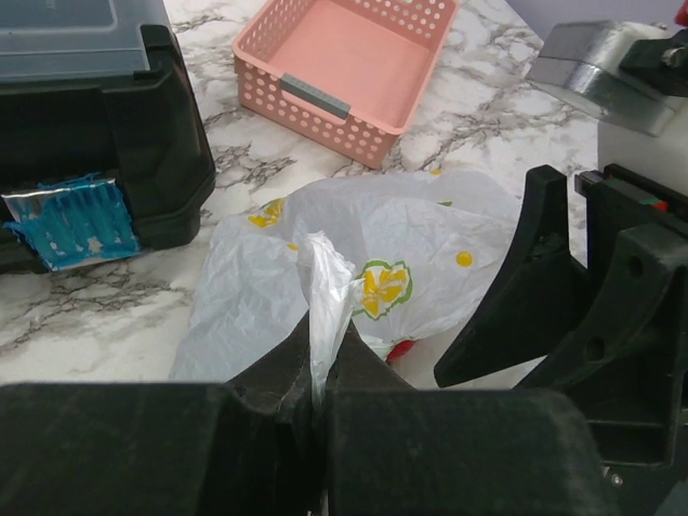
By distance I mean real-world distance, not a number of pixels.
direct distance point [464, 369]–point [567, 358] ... 2.9 in
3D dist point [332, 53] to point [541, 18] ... 17.1 in
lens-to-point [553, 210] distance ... 7.4 in
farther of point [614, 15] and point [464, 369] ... point [614, 15]
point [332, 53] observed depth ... 23.8 in
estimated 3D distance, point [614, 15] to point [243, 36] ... 23.8 in
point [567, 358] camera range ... 6.2 in
